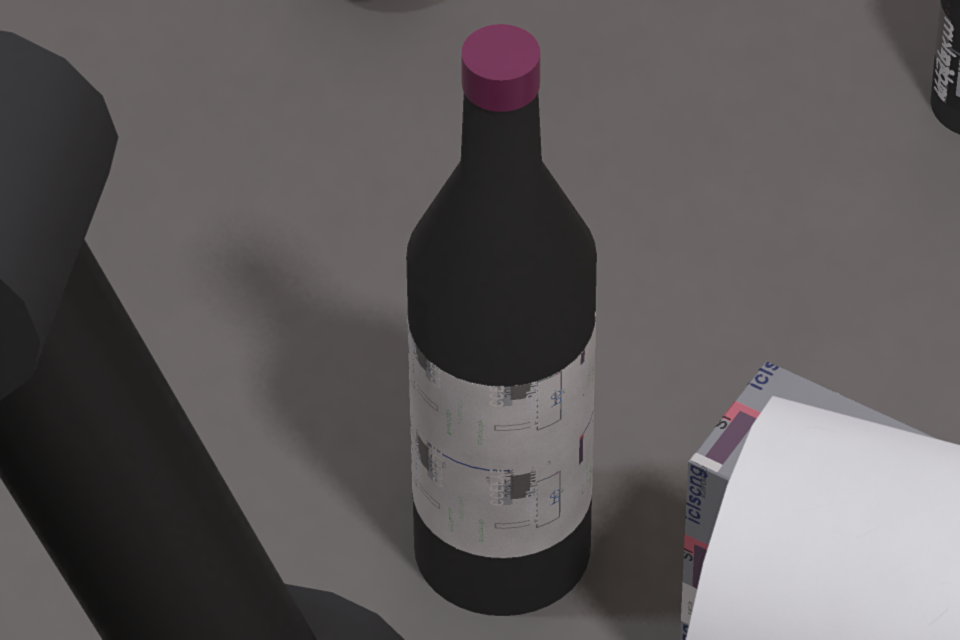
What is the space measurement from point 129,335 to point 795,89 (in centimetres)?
67.6

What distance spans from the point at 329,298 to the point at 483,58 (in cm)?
34.2

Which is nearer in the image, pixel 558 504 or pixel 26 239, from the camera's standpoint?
pixel 26 239

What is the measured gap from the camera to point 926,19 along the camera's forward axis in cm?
213.4

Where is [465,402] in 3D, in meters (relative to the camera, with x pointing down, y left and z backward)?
(0.033, 0.006, -1.799)

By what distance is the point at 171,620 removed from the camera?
1.54m

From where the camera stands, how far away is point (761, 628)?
122.9 centimetres

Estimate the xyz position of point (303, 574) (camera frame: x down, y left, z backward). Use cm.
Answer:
(10.9, 7.5, -191.5)

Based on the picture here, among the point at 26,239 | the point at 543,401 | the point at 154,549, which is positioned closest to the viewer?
the point at 26,239

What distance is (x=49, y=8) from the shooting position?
84.35 inches

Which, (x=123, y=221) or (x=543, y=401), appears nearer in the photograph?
(x=543, y=401)

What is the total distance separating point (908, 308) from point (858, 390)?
0.05m

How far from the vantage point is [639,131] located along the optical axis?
2.09 meters

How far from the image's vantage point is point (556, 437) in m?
1.82

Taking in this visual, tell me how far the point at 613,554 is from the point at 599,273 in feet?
0.53

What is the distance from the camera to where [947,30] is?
2046 millimetres

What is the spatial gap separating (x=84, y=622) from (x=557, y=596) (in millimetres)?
201

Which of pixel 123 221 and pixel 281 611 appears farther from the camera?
pixel 123 221

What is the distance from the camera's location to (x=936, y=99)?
208.4 cm

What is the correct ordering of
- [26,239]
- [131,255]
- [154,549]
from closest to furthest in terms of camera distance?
[26,239]
[154,549]
[131,255]

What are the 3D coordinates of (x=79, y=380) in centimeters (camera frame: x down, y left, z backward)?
(2.0, 13.2, -147.2)

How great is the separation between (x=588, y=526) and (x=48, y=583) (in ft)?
0.76

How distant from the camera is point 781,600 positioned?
122.6 cm
